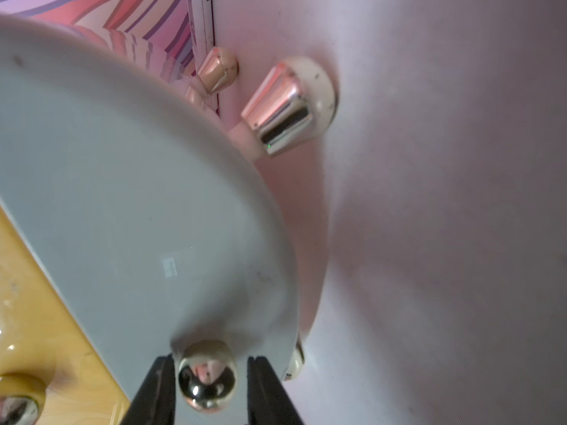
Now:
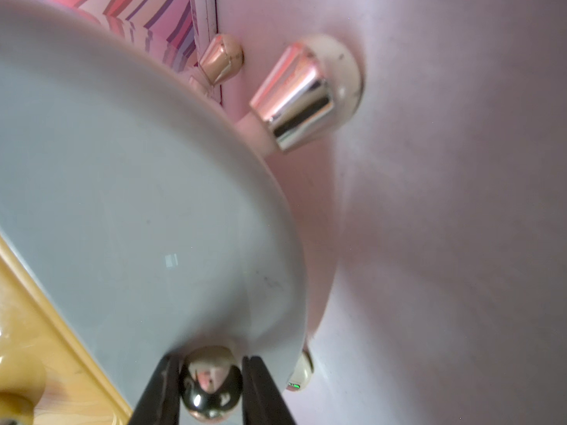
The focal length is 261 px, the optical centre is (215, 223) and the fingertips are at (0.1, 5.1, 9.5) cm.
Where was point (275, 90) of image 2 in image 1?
[262, 103]
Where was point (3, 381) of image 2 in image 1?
[18, 362]
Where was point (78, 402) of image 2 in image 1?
[85, 383]
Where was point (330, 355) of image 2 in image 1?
[320, 346]
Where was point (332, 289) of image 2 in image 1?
[324, 287]
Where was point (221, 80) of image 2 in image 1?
[217, 89]
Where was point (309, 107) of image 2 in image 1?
[291, 118]
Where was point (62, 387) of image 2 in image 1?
[71, 368]
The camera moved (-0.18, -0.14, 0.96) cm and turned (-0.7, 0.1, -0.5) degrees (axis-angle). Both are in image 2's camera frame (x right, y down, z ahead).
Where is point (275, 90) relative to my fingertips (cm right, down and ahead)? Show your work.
Same point in image 1: (262, 103)
Lens distortion: small
Without the rotation = (262, 103) rotated by (0.7, -0.1, 0.5) degrees = (263, 100)
Shift in x = 263 - 275 = -12 px
Pixels from centre = 263 - 215 = 48 px
Depth = (focal length * move right - pixels from centre * move ahead) / shift = (261 * (-0.18) - 48 * 0.96) / (-12) = (-46.98 - 46.08) / (-12) = -93.06 / (-12) = 7.8 cm
Right of the camera: about 1.8 cm
Down from the camera: about -3.7 cm
From the fingertips = (right, down, depth) - fingertips = (1.8, -3.7, 7.8) - (0.1, 5.1, 9.5) = (1.7, -8.8, -1.7) cm
Between the fingers? no
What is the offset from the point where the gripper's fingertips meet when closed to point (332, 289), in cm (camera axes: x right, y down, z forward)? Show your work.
Same point in image 1: (324, 287)
Lens distortion: small, but non-square pixels can throw off triangulation
Depth by eye: about 12.5 cm
Right of the camera: about 5.6 cm
Down from the camera: about 2.9 cm
From the fingertips = (right, down, depth) - fingertips = (5.6, 2.9, 12.5) - (0.1, 5.1, 9.5) = (5.5, -2.2, 3.0) cm
Between the fingers? no
